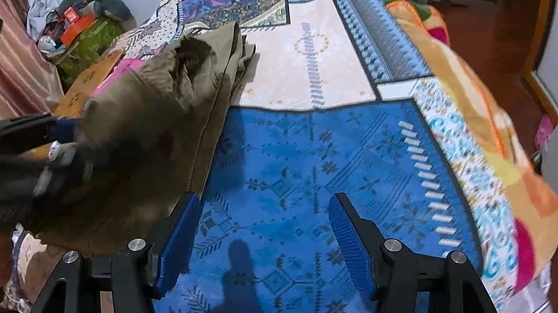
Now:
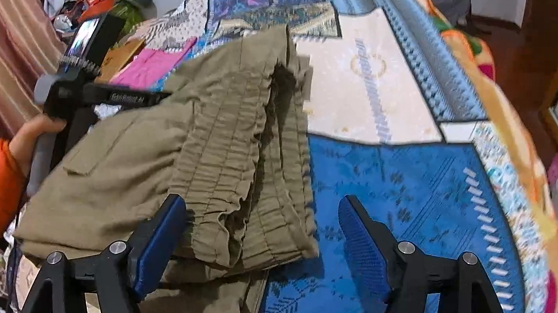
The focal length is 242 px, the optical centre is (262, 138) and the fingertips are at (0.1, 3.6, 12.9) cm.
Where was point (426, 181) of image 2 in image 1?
[356, 136]
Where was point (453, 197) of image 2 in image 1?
[385, 148]
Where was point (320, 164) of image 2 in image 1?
[251, 131]
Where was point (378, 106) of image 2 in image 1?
[316, 78]
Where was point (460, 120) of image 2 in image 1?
[399, 80]
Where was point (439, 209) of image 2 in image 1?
[369, 160]
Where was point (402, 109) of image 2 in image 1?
[339, 77]
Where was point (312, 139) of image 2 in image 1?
[246, 111]
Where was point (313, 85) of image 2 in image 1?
[257, 69]
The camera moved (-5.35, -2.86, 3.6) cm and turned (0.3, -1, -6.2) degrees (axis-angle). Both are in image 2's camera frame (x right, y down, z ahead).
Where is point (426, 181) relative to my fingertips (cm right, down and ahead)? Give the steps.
In image 1: (356, 136)
Lens distortion: too large to triangulate
Depth ≈ 17.4 cm
Right of the camera ≈ 14.4 cm
Down from the camera ≈ 3.8 cm
From the fingertips = (right, down, depth) - fingertips = (14.4, 3.8, 17.4) - (0.1, 3.6, 12.9) = (14.3, 0.2, 4.5) cm
If I closed now, would that point be between the fingertips? no
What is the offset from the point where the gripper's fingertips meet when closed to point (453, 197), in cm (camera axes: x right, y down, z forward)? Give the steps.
In image 1: (385, 148)
Lens distortion: too large to triangulate
Depth ≈ 15.5 cm
Right of the camera ≈ 16.4 cm
Down from the camera ≈ 5.1 cm
From the fingertips = (right, down, depth) - fingertips = (16.4, 5.1, 15.5) - (0.1, 3.6, 12.9) = (16.3, 1.5, 2.6) cm
If I closed now, would that point be between the fingertips? no
